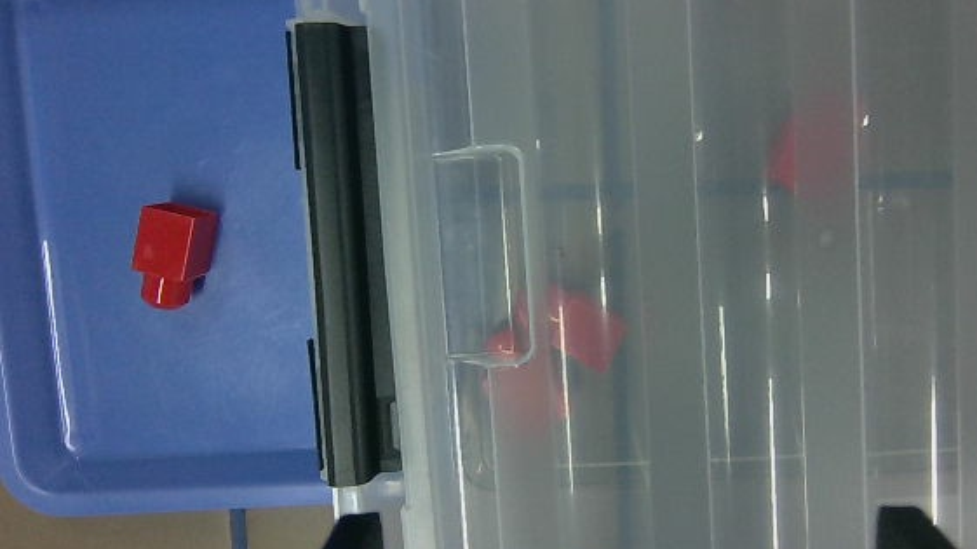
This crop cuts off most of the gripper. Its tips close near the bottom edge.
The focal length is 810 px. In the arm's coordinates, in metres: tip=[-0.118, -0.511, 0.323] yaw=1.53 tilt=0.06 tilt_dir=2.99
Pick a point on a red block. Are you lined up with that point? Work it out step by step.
Red block: at (173, 250)
Going straight down, the gripper lands at: (584, 301)
Gap right in the picture ≈ -0.232 m
Gap up in the picture ≈ 0.038 m
Picture right, in the arm's axes = (cos(yaw), sin(yaw)) = (cos(1.53), sin(1.53)) = (0.041, 0.999)
Picture up, in the arm's axes = (-sin(yaw), cos(yaw)) = (-0.999, 0.041)
Move = gap right * picture right + gap up * picture up = -0.232 * (0.041, 0.999) + 0.038 * (-0.999, 0.041) = (-0.047, -0.230) m
New position = tip + move = (-0.118, -0.511) + (-0.047, -0.230) = (-0.165, -0.741) m
Length of the move = sqrt((-0.047)^2 + (-0.230)^2) = 0.235 m
Lined up (within 0.02 m)? 0.235 >= 0.02, so no
